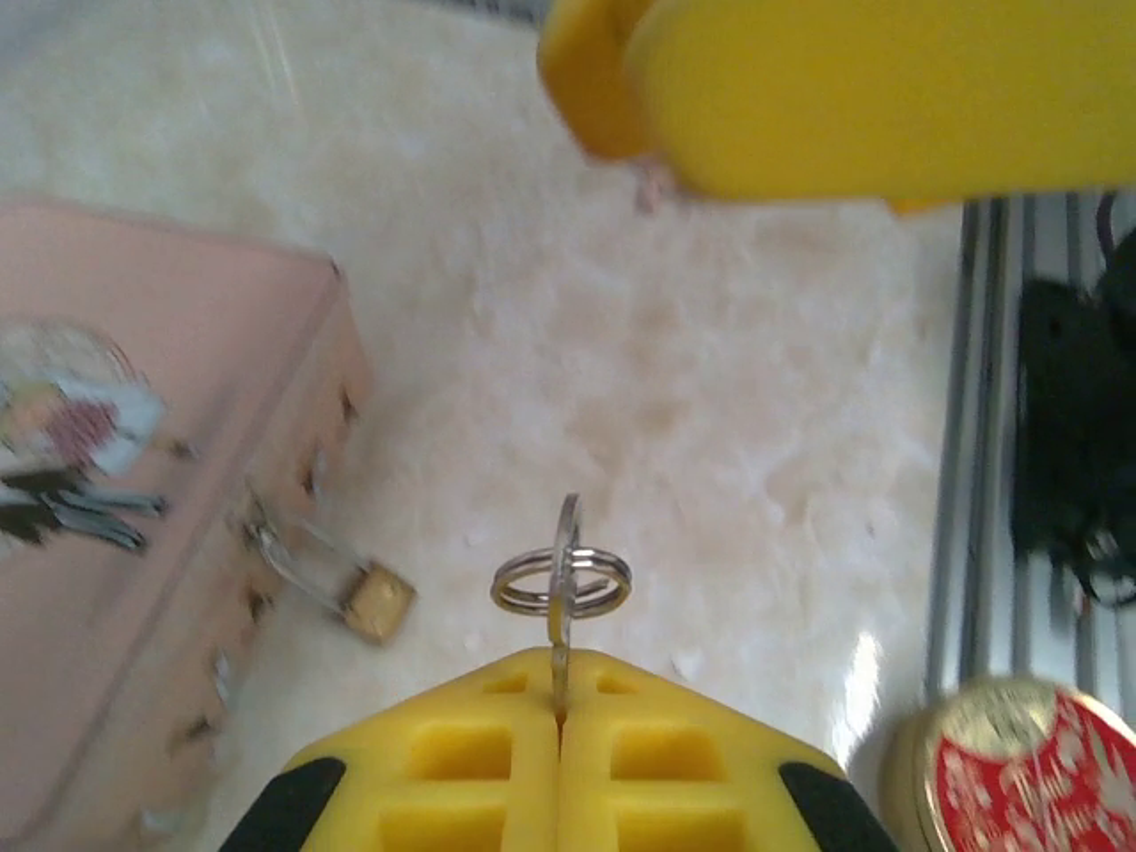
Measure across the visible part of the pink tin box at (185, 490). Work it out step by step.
True size: about 24.3 cm
Edges: (185, 231), (185, 797)
Apparent size = 797 - 231 = 566 px
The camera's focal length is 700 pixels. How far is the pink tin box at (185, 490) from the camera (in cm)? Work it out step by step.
Distance = focal length * true size / apparent size = 700 * 24.3 / 566 = 30.1 cm
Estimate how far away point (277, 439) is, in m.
0.281
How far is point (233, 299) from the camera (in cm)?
30.2
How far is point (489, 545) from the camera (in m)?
0.339
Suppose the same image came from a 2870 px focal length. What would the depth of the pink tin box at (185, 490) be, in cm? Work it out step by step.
Distance = focal length * true size / apparent size = 2870 * 24.3 / 566 = 123.2 cm
